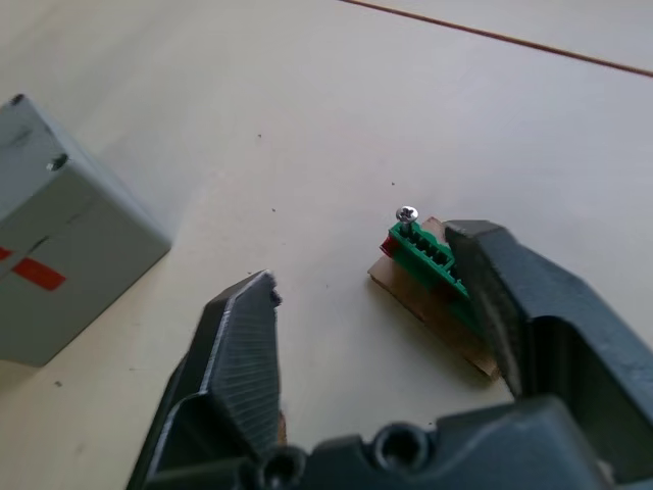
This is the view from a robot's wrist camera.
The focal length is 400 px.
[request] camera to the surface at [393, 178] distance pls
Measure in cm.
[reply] The camera is 14.9 centimetres from the surface at [393, 178].
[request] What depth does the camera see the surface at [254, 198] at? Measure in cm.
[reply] 15.9 centimetres.
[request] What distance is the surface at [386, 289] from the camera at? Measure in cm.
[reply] The camera is 12.5 centimetres from the surface at [386, 289].
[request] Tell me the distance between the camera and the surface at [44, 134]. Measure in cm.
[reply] 13.4 centimetres from the camera.
